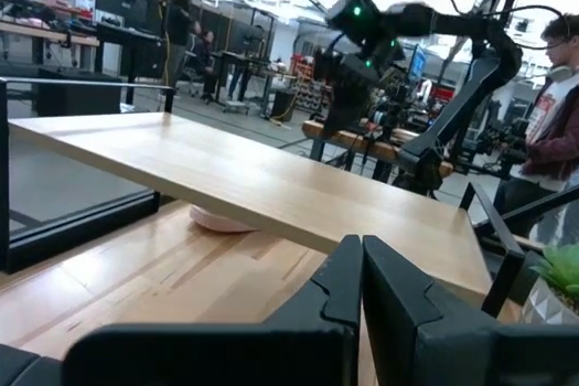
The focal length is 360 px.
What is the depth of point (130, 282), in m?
0.367
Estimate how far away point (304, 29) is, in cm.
441.2
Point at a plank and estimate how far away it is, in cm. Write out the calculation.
Pixel: (279, 192)
Opposite edges: (55, 116), (483, 261)
Apparent span = √((483 - 55)² + (261 - 116)²) = 452 px
True span ≈ 40.6 cm
Depth = focal length · true span / apparent span = 360 · 40.6 / 452 = 32.3 cm
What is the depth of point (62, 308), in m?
0.314
